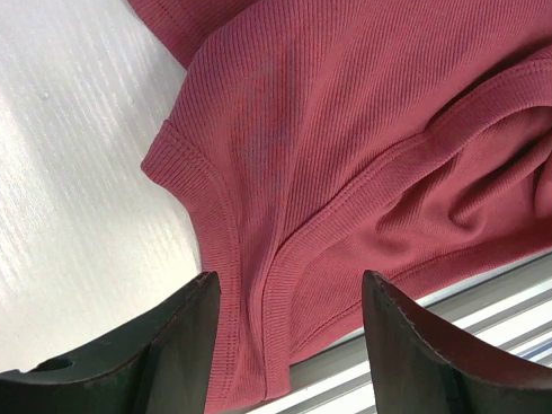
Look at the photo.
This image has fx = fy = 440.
Checking: how far is point [545, 51] from my camera right now? Tell me briefly.
Answer: Maybe 7.6 inches.
Compute the depth of point [398, 225] in camera coordinates. Tell me briefly.
Answer: Roughly 9.0 inches from the viewpoint.
How far away from the viewer does point [24, 197] sit? Tell me briefly.
Answer: The depth is 7.1 inches.
So how far is point [24, 197] from point [545, 51]? Tell me briefly.
Answer: Roughly 9.1 inches in a straight line.
